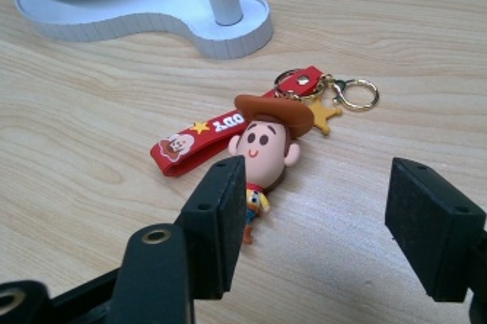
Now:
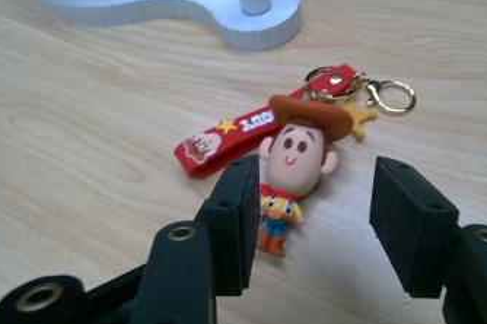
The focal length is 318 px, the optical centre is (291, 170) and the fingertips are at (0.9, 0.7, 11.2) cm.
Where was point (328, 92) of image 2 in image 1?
[295, 92]
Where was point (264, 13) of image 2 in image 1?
[237, 23]
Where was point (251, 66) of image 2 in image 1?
[225, 72]
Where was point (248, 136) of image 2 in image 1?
[220, 136]
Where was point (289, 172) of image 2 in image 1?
[253, 165]
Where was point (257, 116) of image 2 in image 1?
[229, 117]
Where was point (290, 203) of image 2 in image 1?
[256, 193]
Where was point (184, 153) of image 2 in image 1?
[159, 153]
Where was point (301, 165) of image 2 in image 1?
[264, 158]
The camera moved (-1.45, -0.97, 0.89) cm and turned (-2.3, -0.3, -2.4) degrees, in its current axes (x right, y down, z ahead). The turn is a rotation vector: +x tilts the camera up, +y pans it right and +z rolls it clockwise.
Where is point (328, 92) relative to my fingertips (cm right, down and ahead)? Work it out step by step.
Same point in image 1: (295, 92)
Lens distortion: small
With the camera's turn undone = (295, 92) rotated by (2.3, 0.3, 2.4) degrees = (300, 79)
Shift in x = 300 − 328 = -28 px
Pixels from centre = 300 − 291 = 9 px
Depth = (focal length × move right − pixels from centre × move ahead) / shift = (318 × (-1.45) − 9 × 0.89) / (-28) = (-461.1 − 8.01) / (-28) = -469.11 / (-28) = 16.8 cm
Right of the camera = (x − centre x) × depth / focal length = (328 − 291) × 16.8 / 318 = 2.0 cm
Down from the camera = (y − centre y) × depth / focal length = (92 − 170) × 16.8 / 318 = -4.1 cm
Offset = (right, down, depth) − fingertips = (2.0, -4.1, 16.8) − (0.9, 0.7, 11.2) = (1.1, -4.8, 5.6) cm
Between the fingers? no
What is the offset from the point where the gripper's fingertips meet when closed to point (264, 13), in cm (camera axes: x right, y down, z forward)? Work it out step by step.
Same point in image 1: (237, 23)
Lens distortion: small
With the camera's turn undone = (237, 23) rotated by (2.3, 0.3, 2.4) degrees = (244, 5)
Shift in x = 244 − 264 = -20 px
Pixels from centre = 244 − 291 = -47 px
Depth = (focal length × move right − pixels from centre × move ahead) / shift = (318 × (-1.45) − (-47) × 0.89) / (-20) = (-461.1 − (-41.83)) / (-20) = -419.27 / (-20) = 21.0 cm
Right of the camera = (x − centre x) × depth / focal length = (264 − 291) × 21.0 / 318 = -1.8 cm
Down from the camera = (y − centre y) × depth / focal length = (13 − 170) × 21.0 / 318 = -10.4 cm
Offset = (right, down, depth) − fingertips = (-1.8, -10.4, 21.0) − (0.9, 0.7, 11.2) = (-2.7, -11.1, 9.8) cm
Between the fingers? no
